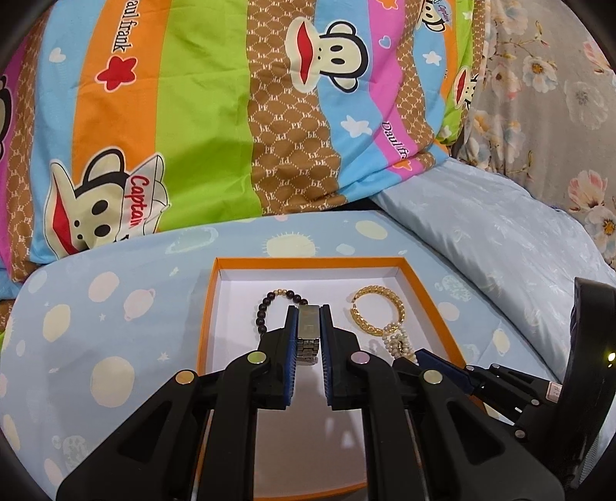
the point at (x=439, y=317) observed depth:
0.19 m.
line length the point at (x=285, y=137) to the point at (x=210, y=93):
0.14 m.
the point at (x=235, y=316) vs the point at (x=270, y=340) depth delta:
0.11 m.
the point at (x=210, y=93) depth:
0.27 m.
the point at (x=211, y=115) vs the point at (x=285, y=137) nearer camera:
The point at (x=211, y=115).
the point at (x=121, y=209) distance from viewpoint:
0.25 m.
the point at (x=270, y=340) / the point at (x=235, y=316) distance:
0.13 m.
